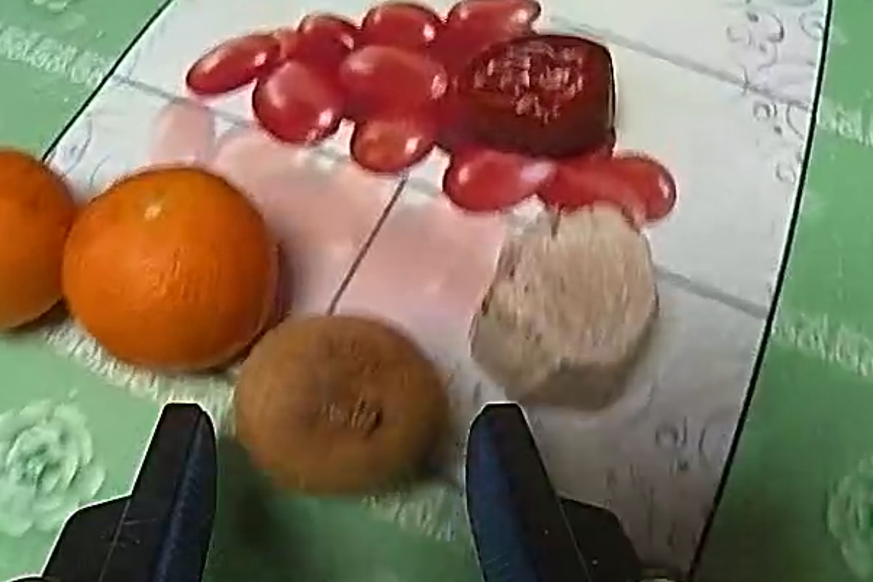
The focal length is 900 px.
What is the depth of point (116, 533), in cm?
8.9
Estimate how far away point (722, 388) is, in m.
0.13
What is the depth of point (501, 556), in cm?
9.3
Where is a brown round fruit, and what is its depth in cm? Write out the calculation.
Location: (338, 404)
Opposite edges: (234, 404), (447, 404)
Apparent size = 447 - 234 = 213 px
Actual size: about 2.9 cm
Distance = focal length * actual size / apparent size = 900 * 2.9 / 213 = 12.3 cm
